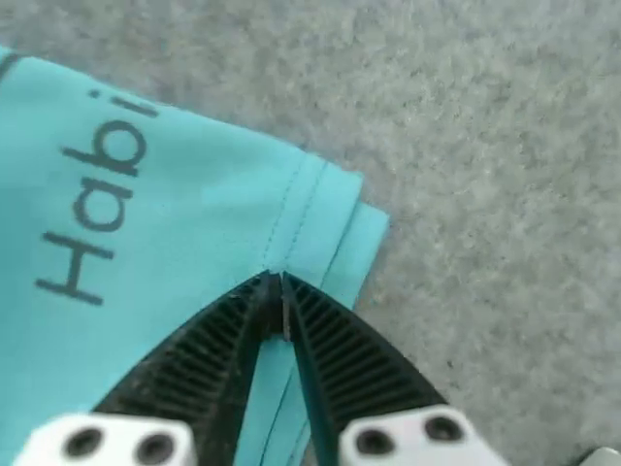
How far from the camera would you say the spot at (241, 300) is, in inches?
Roughly 4.7in.
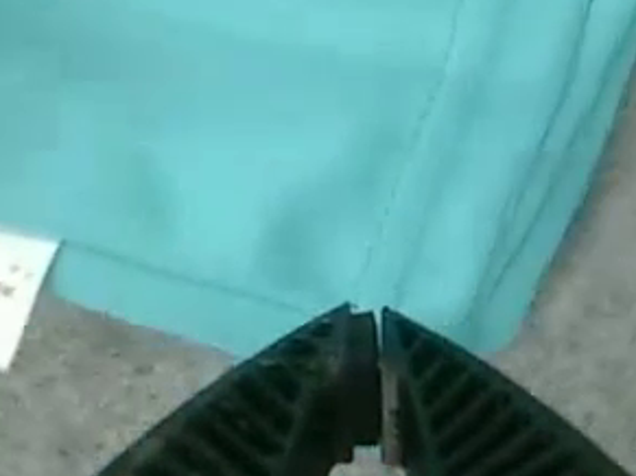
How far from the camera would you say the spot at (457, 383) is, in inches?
Roughly 4.6in.
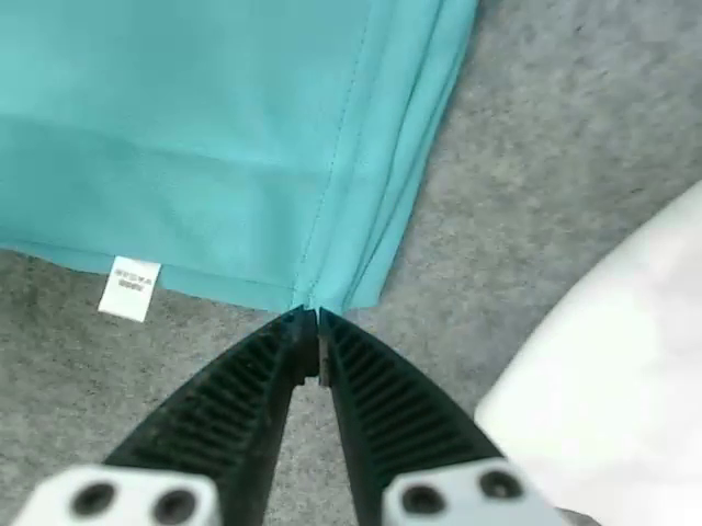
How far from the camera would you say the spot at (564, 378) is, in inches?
Roughly 7.0in.
